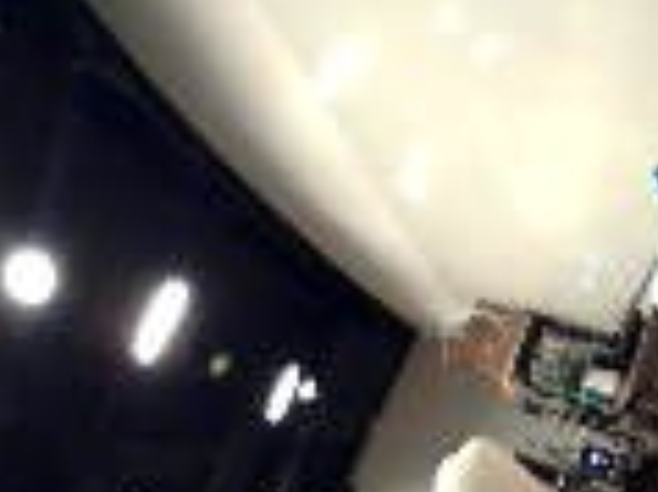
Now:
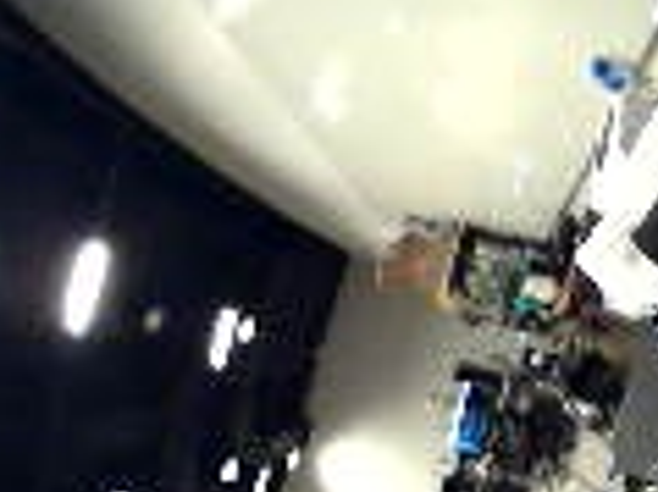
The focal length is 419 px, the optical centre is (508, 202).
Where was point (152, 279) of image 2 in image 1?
[223, 325]
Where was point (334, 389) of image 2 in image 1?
[382, 462]
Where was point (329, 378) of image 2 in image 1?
[379, 449]
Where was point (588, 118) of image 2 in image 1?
[655, 220]
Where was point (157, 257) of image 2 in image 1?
[231, 305]
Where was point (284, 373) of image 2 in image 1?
[336, 438]
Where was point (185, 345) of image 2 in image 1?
[244, 393]
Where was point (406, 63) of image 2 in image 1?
[490, 156]
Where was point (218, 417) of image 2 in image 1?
[263, 467]
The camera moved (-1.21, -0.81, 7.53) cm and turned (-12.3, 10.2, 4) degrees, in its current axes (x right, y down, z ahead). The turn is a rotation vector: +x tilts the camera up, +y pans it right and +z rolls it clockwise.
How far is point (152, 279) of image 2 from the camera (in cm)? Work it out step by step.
In image 1: (223, 325)
Lens distortion: too large to triangulate
Estimated depth ≈ 301.0 cm
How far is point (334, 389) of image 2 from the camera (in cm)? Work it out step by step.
In image 1: (382, 462)
Lens distortion: too large to triangulate
Estimated depth ≈ 566.9 cm
